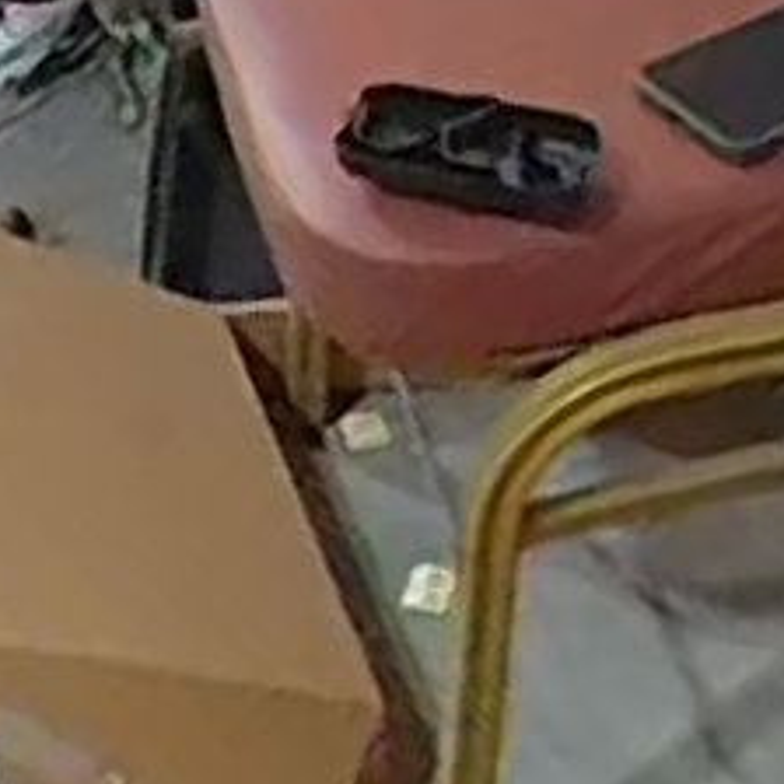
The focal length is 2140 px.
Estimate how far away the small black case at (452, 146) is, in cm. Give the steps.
Edge pixels: (340, 126), (603, 184)
Physical size: about 11.8 cm
Size in pixels = sqrt((603 - 340)^2 + (184 - 126)^2) = 269 px
Depth = focal length * physical size / size in pixels = 2140 * 11.8 / 269 = 93.9 cm
